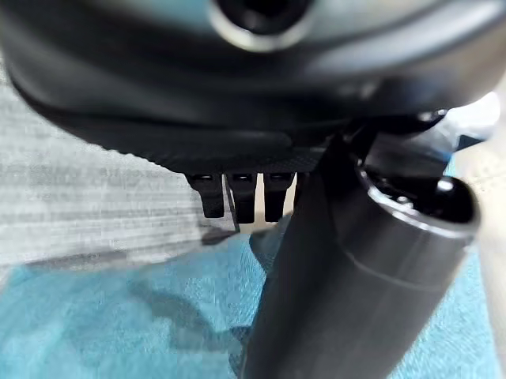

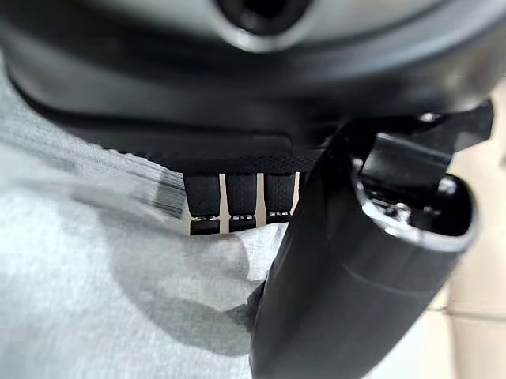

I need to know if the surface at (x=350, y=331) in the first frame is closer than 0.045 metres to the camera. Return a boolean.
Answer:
false
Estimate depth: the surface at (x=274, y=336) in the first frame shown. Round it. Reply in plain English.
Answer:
The camera is 0.08 metres from the surface at (x=274, y=336) in the first frame shown.
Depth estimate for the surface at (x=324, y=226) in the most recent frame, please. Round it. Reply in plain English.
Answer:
That's 0.07 metres.
